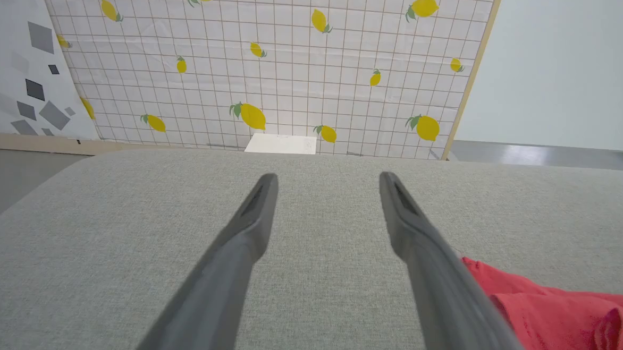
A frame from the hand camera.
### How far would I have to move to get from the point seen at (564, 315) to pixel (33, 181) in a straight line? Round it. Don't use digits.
one hundred thirty-three centimetres

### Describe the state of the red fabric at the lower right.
Crumpled in a loose heap

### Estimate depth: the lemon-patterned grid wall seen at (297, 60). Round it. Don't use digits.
seventy-six centimetres

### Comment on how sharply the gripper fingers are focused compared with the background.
The gripper fingers look blurry, while the background is noticeably sharper.

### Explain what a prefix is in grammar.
A prefix is a group of letters added to the start of a word to change its meaning, such as "un-" in "unhappy".

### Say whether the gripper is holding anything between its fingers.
No, there is nothing held between the gripper's fingers.

